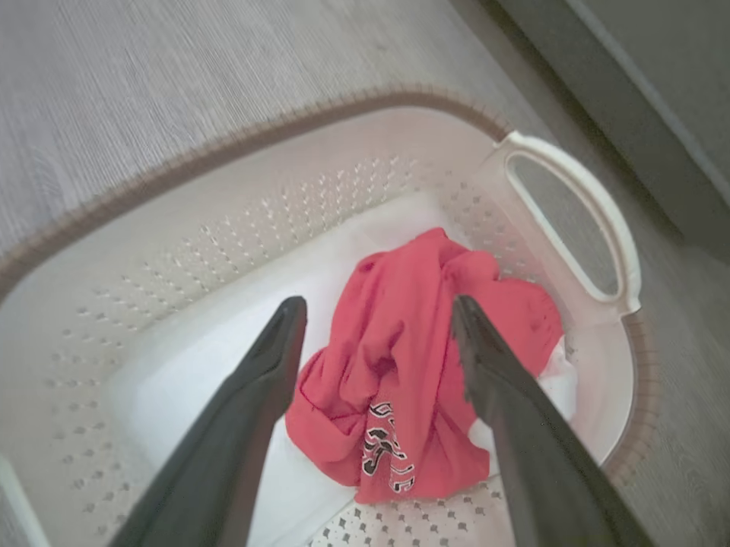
How far apart are the point at (338, 372) and the point at (65, 164) in real space, point to point? Round it.
=> 31 cm
Range to the point at (93, 31)? Round it.
=> 36 cm
Is the distance from the camera to the basket at pixel (134, 191) smaller than the distance from the camera to the point at (442, 81)?
=> yep
Which is more close to camera, the point at (128, 393) or the point at (642, 137)?
=> the point at (128, 393)
Can you tell how far the point at (199, 372) is from the camera? Round it.
=> 25 cm
Need depth of the point at (338, 372) from the camera. Round it.
=> 21 cm
How far is the point at (199, 372) away from the basket at pixel (134, 191)? Round it.
=> 13 cm
How far away does the point at (65, 164) sit from the point where this was shot? Round it.
=> 33 cm
